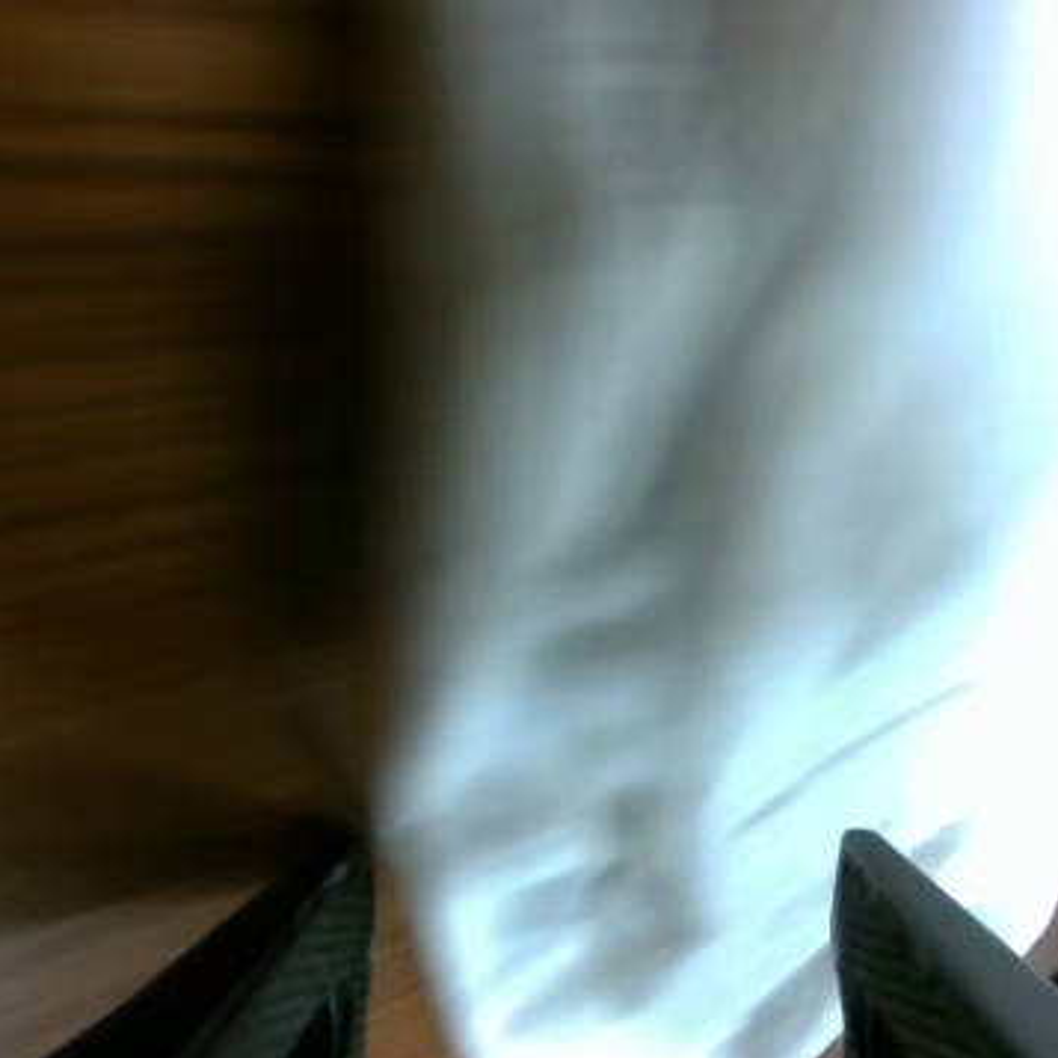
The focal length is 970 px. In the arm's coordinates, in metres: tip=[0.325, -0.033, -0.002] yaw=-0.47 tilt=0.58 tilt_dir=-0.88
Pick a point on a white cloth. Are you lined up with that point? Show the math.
White cloth: at (985, 401)
Where the gripper would land: (530, 772)
Offset right in the image ~ 0.061 m
Offset up in the image ~ 0.029 m
Image right, in the arm's axes = (cos(yaw), sin(yaw)) = (cos(-0.47), sin(-0.47)) = (0.892, -0.453)
Image up, in the arm's axes = (-sin(yaw), cos(yaw)) = (0.453, 0.892)
Move = offset right * image right + offset up * image up = 0.061 * (0.892, -0.453) + 0.029 * (0.453, 0.892) = (0.068, -0.002) m
Goal = tip + move = (0.325, -0.033) + (0.068, -0.002) = (0.393, -0.035) m
Length of the move = sqrt(0.068**2 + (-0.002)**2) = 0.068 m
Lined up (within 0.02 m)? 0.068 >= 0.02, so no
